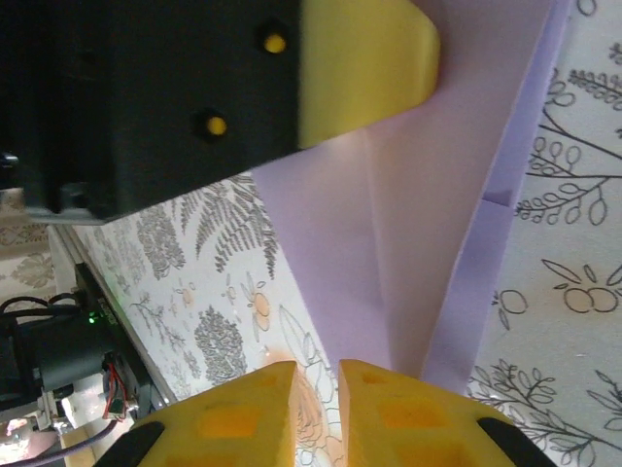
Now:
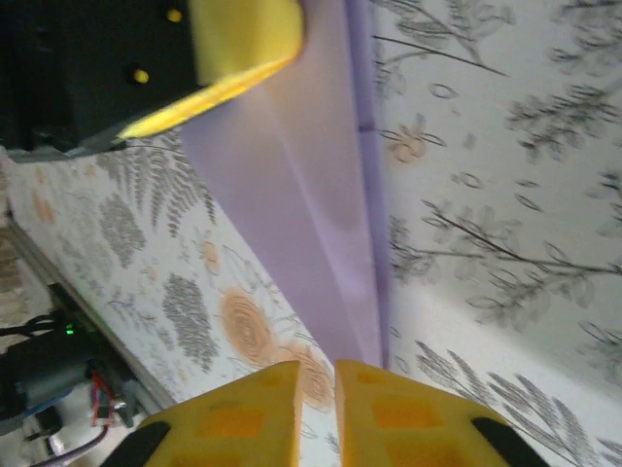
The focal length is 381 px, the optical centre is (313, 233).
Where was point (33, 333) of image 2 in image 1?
[56, 313]
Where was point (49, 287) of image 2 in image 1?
[75, 265]
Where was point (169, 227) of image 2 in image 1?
[216, 259]
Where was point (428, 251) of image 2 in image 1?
[583, 431]
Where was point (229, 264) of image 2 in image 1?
[283, 326]
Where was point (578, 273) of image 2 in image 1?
out of view
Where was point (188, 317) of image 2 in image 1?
[222, 357]
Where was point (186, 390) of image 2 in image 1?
hidden
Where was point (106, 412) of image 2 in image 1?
[119, 407]
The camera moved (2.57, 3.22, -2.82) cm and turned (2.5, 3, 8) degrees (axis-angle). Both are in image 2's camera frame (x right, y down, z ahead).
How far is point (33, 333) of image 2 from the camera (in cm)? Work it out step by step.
Match in image 1: (56, 313)
Lens distortion: small
Without the rotation = (56, 313) rotated by (-2.5, -3, -8) degrees = (38, 372)
Parallax in y = 372 − 333 = 39 px
Pixels from centre = 372 − 233 = 139 px
Depth = (focal length × move down − pixels from centre × move ahead) / parallax = (381 × 3.22 − 139 × (-2.82)) / 39 = (1226.82 − (-391.98)) / 39 = 1618.8 / 39 = 41.5 cm
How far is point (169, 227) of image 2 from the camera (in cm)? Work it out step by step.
Match in image 1: (216, 259)
Lens distortion: small
Without the rotation = (216, 259) rotated by (-2.5, -3, -8) degrees = (200, 291)
Parallax in y = 291 − 227 = 64 px
Pixels from centre = 291 − 233 = 58 px
Depth = (focal length × move down − pixels from centre × move ahead) / parallax = (381 × 3.22 − 58 × (-2.82)) / 64 = (1226.82 − (-163.56)) / 64 = 1390.38 / 64 = 21.7 cm
